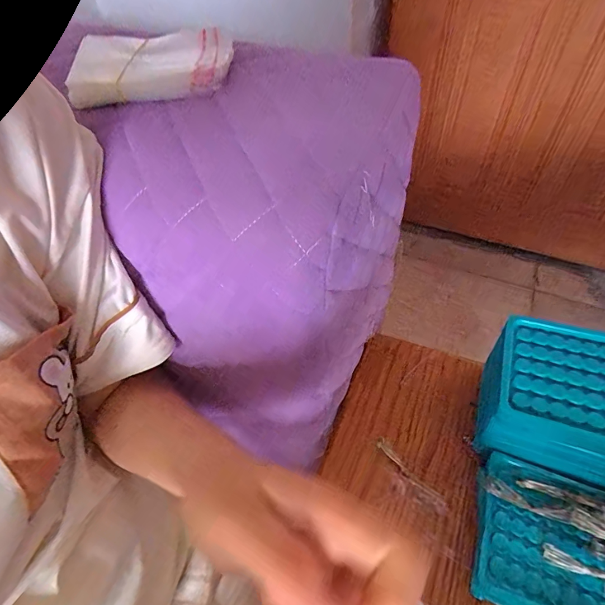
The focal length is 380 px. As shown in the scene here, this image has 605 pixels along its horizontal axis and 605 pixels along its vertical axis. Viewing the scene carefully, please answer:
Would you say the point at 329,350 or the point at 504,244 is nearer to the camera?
the point at 329,350

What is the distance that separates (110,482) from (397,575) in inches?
10.32

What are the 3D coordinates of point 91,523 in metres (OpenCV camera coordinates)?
(-0.154, 0.161, 0.280)

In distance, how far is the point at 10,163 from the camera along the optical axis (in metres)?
0.199

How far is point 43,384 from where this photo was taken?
0.227 m

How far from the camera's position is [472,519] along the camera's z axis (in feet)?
0.994

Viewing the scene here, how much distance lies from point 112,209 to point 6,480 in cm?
17.0

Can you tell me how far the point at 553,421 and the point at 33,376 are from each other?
33.1 centimetres

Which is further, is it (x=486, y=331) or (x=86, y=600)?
(x=486, y=331)

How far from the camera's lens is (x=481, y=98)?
0.643m

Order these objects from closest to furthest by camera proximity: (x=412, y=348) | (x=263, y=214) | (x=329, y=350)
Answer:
(x=263, y=214)
(x=329, y=350)
(x=412, y=348)

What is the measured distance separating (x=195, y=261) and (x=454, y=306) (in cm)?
98.3

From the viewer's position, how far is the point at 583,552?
0.265 m

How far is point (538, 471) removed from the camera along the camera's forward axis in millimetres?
300

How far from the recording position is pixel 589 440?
0.257 meters

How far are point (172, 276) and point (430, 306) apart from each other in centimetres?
96.1

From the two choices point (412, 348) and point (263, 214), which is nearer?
point (263, 214)

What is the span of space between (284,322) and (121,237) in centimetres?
12.8

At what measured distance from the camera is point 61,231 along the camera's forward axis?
0.230 metres

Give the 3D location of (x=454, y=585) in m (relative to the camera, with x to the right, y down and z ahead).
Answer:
(0.113, 0.210, 0.286)

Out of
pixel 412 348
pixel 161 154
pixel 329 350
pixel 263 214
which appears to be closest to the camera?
pixel 263 214

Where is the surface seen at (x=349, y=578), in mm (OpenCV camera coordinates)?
(17, 97, 135)

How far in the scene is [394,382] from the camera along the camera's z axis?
1.270 ft
